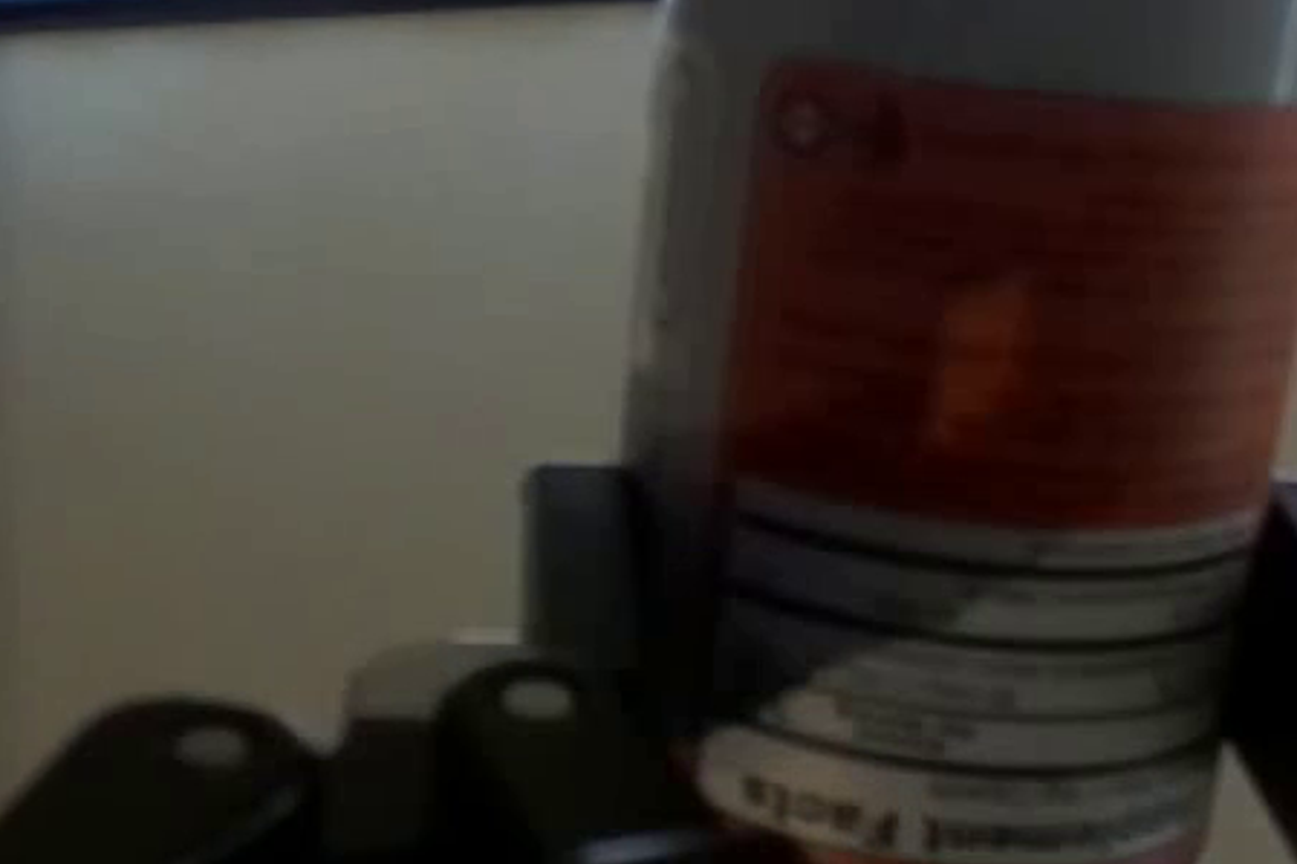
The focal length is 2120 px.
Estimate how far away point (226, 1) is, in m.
0.698
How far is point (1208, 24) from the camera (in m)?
0.136
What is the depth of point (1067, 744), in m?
0.144
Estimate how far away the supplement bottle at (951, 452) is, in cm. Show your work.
Physical size ≈ 4.5 cm
Edges: (626, 424), (1271, 480)
Size in pixels = √((1271 − 626)² + (480 − 424)²) = 647 px
Depth = focal length × physical size ÷ size in pixels = 2120 × 4.5 ÷ 647 = 14.7 cm
